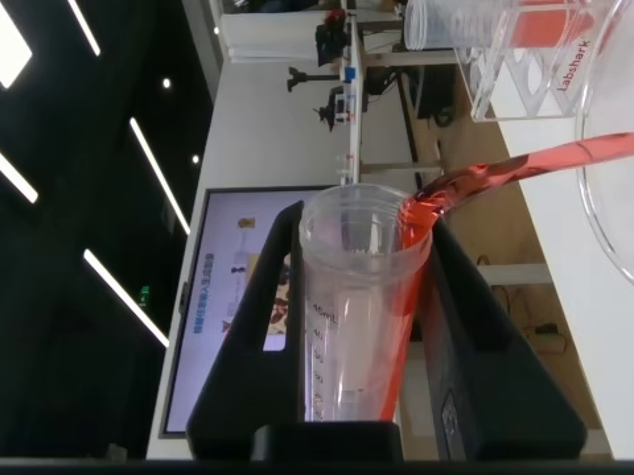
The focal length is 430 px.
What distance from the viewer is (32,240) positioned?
11.901 feet

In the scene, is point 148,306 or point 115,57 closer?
point 115,57

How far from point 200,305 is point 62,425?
7.509 feet

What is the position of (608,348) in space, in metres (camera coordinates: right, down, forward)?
(0.187, 0.071, 0.269)

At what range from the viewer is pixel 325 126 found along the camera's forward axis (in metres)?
4.34

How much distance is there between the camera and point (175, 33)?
5560mm

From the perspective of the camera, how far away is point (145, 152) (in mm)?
5132

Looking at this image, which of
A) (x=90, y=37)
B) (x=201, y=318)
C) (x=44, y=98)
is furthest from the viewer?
(x=90, y=37)

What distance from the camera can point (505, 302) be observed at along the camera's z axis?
218.3cm

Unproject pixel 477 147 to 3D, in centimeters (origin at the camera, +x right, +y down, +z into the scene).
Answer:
(95.5, -53.8, 252.0)

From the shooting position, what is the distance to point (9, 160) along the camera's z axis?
11.178 feet

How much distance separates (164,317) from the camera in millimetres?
5661

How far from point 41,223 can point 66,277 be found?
582mm

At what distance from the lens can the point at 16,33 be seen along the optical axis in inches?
135.05

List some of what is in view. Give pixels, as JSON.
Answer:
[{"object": "tube", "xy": [349, 329]}]

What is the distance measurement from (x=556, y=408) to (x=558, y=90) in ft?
0.97

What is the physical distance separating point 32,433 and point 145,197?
270.3 centimetres

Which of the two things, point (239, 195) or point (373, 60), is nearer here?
point (373, 60)
